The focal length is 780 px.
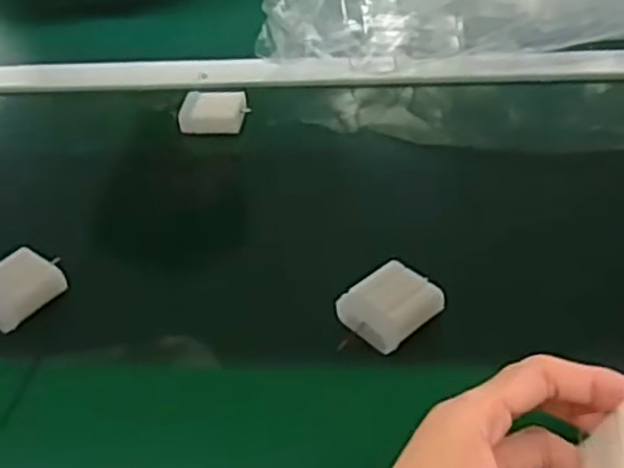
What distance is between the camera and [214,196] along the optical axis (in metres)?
1.174

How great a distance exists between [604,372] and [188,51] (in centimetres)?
72.3

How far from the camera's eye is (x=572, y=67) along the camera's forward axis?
66.2 centimetres

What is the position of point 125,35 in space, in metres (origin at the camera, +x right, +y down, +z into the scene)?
(-0.215, -0.230, 0.900)

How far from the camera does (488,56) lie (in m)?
0.657

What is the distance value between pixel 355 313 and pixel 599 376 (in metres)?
0.153

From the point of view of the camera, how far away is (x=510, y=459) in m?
0.333

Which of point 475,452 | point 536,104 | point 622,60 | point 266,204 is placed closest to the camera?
point 475,452

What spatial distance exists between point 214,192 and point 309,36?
20.86 inches

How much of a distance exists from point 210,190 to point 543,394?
90.3 centimetres

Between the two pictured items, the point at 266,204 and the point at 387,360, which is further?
the point at 266,204

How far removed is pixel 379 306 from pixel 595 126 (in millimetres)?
413

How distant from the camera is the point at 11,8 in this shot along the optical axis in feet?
2.794

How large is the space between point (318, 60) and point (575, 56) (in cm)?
21.8

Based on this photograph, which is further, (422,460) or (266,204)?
(266,204)

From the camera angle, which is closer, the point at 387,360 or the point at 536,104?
the point at 387,360

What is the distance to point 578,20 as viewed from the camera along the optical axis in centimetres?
63.8

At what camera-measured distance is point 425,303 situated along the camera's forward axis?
433 mm

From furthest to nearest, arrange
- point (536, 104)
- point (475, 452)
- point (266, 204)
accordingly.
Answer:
point (266, 204), point (536, 104), point (475, 452)

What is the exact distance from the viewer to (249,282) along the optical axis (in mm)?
1240

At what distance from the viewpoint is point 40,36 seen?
872 mm

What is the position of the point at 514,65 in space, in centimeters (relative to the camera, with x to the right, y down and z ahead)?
(17.2, -14.3, 65.9)

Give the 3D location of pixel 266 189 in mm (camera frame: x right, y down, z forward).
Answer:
(-69, -68, 1179)
